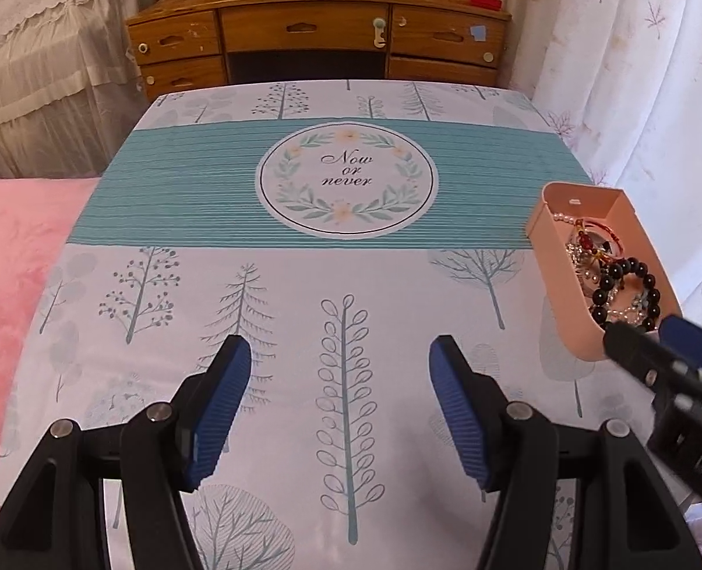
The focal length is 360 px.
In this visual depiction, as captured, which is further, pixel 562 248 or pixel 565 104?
pixel 565 104

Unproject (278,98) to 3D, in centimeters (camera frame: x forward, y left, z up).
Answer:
(48.2, 11.0, 28.0)

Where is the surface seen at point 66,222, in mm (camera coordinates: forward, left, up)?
(503, 528, 100)

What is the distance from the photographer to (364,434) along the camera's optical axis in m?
0.23

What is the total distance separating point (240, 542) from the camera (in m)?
0.18

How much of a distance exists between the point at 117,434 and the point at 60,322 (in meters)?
0.30

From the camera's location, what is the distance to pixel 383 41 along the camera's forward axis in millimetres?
837

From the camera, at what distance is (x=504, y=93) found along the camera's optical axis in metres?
0.53

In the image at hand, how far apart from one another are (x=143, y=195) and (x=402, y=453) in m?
0.38

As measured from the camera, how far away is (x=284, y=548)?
7.32 inches

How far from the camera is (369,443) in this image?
23.0cm

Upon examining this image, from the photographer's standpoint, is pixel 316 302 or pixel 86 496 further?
pixel 316 302

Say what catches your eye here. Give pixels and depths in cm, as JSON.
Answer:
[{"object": "counter", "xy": [293, 297], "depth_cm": 29.4}]

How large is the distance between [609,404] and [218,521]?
0.31 meters

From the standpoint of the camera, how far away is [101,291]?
11.31 inches

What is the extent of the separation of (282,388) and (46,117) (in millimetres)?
1391

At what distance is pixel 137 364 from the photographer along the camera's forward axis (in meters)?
0.25

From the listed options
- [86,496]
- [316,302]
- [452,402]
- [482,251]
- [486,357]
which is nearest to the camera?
[86,496]
